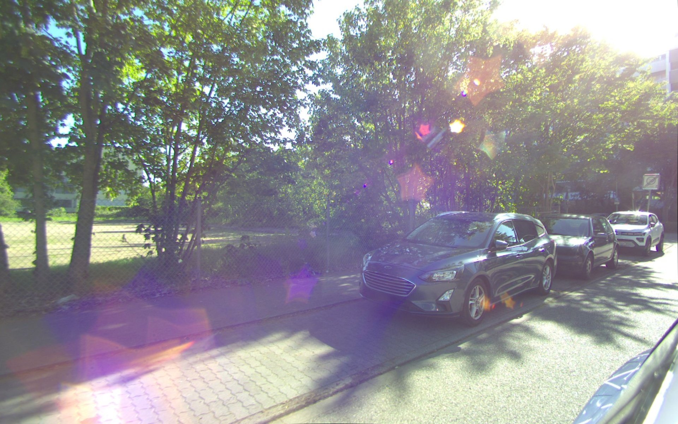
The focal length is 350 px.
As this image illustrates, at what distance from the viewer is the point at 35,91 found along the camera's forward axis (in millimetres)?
4662

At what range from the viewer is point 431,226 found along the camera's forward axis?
5983 mm

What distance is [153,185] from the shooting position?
7224 mm

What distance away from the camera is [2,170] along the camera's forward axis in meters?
6.05

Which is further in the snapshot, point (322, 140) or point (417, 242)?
point (322, 140)

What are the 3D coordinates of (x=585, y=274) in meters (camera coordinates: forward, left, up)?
(7.85, -5.62, -1.42)

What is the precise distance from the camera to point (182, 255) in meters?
7.04

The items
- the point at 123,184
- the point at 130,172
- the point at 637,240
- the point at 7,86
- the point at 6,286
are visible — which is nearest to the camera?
the point at 7,86

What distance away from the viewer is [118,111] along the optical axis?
6.86m

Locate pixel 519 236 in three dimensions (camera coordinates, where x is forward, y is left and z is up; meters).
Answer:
(5.84, -3.09, -0.46)

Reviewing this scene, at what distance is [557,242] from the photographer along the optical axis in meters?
6.64

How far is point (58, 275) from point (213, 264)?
2.44 m

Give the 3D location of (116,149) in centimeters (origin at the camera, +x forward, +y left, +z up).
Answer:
(672, 419, 108)

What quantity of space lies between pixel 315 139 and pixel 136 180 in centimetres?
442

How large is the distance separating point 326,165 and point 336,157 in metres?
0.40

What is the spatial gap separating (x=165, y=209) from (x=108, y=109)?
7.49 ft

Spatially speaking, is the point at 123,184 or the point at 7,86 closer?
the point at 7,86

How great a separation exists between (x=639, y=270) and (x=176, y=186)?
11510mm

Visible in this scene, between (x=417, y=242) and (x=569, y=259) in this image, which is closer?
(x=417, y=242)

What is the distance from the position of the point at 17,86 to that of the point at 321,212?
82.5 ft

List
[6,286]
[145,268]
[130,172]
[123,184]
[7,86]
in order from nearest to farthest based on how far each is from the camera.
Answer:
[7,86] → [6,286] → [145,268] → [130,172] → [123,184]

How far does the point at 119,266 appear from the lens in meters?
6.84

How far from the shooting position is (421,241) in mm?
5778
